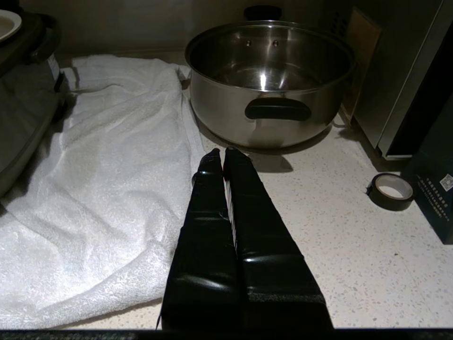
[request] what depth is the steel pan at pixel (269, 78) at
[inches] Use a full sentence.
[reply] The steel pan at pixel (269, 78) is at a depth of 21.9 inches.
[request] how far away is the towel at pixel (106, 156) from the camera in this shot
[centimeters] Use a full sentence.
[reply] In this image, the depth of the towel at pixel (106, 156) is roughly 46.0 centimeters.
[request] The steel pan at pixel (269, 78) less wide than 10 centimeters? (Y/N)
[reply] N.
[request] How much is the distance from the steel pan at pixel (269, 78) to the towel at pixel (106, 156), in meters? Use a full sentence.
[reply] The towel at pixel (106, 156) lies at a distance from the steel pan at pixel (269, 78) of about 0.319 meters.
